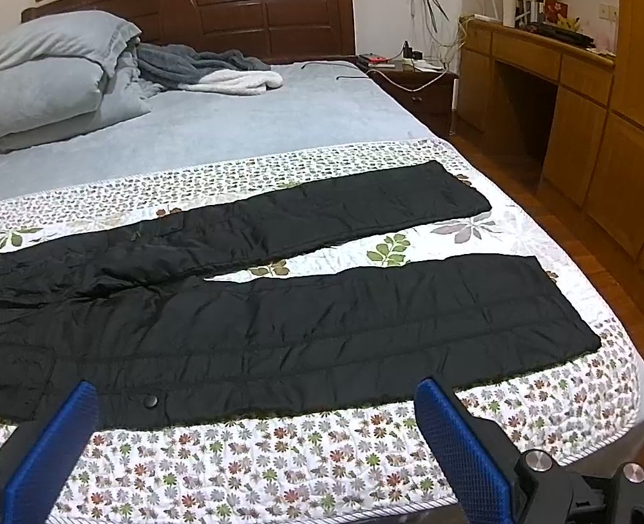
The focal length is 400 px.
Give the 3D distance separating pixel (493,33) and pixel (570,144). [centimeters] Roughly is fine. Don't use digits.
Eighty centimetres
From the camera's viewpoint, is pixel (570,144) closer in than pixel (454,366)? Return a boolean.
False
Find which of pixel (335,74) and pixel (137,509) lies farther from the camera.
Pixel (335,74)
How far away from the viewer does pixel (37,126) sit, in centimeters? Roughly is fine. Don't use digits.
One hundred eight centimetres
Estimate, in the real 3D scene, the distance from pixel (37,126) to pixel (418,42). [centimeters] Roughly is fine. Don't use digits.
Two hundred seven centimetres
